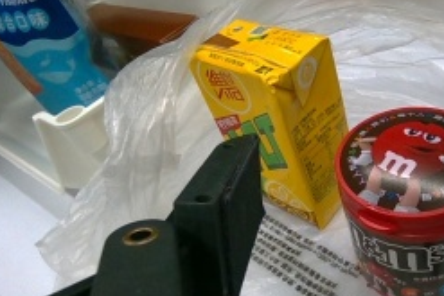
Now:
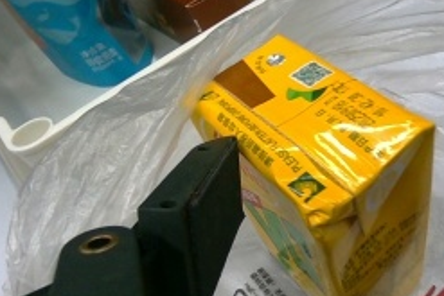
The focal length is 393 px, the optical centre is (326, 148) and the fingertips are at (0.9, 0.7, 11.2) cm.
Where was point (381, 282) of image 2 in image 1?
[324, 159]
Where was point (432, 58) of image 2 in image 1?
[339, 35]
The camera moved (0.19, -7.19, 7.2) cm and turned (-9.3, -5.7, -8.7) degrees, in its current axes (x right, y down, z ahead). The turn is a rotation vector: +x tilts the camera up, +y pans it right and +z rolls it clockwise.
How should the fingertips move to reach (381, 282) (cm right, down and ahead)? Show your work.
In image 1: (324, 159)
Lens distortion: small
Corrected for the turn = (324, 159) rotated by (9.3, 5.7, 8.7) degrees = (367, 98)
Shift in y = 98 - 282 = -184 px
Pixels from centre = 98 - 148 = -50 px
Depth = (focal length × move down - pixels from centre × move ahead) / shift = (393 × (-7.19) - (-50) × 7.2) / (-184) = (-2825.67 - (-360)) / (-184) = -2465.67 / (-184) = 13.4 cm
Right of the camera = (x - centre x) × depth / focal length = (381 - 326) × 13.4 / 393 = 1.9 cm
Down from the camera = (y - centre y) × depth / focal length = (282 - 148) × 13.4 / 393 = 4.6 cm
From the fingertips = (right, down, depth) - fingertips = (1.9, 4.6, 13.4) - (0.9, 0.7, 11.2) = (1.0, 3.9, 2.2) cm
If I closed now, would that point be between the fingertips? no
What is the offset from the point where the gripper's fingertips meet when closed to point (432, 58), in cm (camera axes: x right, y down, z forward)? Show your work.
In image 1: (339, 35)
Lens distortion: small
Corrected for the turn = (339, 35) rotated by (9.3, 5.7, 8.7) degrees = (404, -33)
Shift in y = -33 - 58 = -91 px
Pixels from centre = -33 - 148 = -181 px
Depth = (focal length × move down - pixels from centre × move ahead) / shift = (393 × (-7.19) - (-181) × 7.2) / (-91) = (-2825.67 - (-1303.2)) / (-91) = -1522.47 / (-91) = 16.7 cm
Right of the camera = (x - centre x) × depth / focal length = (432 - 326) × 16.7 / 393 = 4.5 cm
Down from the camera = (y - centre y) × depth / focal length = (58 - 148) × 16.7 / 393 = -3.8 cm
From the fingertips = (right, down, depth) - fingertips = (4.5, -3.8, 16.7) - (0.9, 0.7, 11.2) = (3.6, -4.5, 5.5) cm
If I closed now, would that point be between the fingertips? no
